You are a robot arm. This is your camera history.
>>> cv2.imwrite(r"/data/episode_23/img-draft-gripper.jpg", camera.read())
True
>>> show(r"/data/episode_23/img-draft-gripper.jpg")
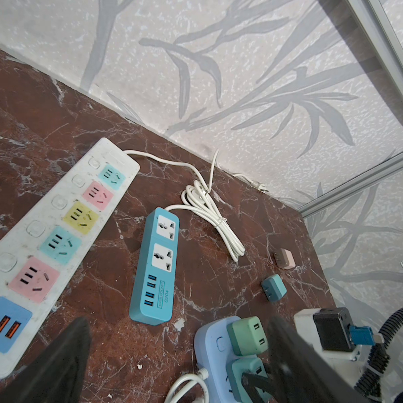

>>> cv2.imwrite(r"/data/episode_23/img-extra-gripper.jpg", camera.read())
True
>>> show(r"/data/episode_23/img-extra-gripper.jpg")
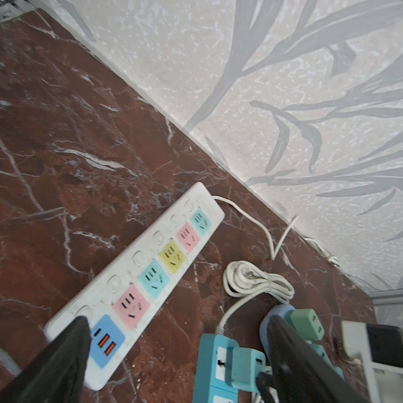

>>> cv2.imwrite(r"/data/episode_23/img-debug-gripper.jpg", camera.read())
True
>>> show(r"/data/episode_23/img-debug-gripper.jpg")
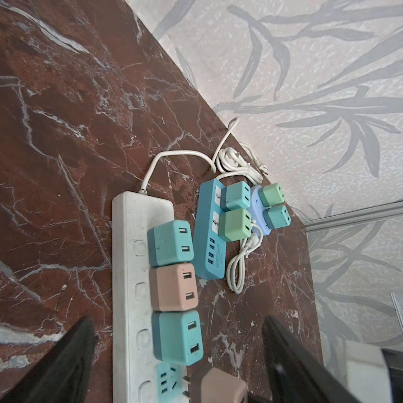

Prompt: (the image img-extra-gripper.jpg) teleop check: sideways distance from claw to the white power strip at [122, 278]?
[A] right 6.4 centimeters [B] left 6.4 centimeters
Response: B

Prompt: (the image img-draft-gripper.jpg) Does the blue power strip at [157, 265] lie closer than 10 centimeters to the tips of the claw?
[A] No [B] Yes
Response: A

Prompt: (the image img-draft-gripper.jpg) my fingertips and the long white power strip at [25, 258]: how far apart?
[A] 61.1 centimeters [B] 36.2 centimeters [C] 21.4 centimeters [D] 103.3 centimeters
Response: C

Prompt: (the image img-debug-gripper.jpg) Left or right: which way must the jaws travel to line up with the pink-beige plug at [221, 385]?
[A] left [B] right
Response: B

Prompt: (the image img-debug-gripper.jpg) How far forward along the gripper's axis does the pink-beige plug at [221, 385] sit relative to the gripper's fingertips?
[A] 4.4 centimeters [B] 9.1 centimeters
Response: A

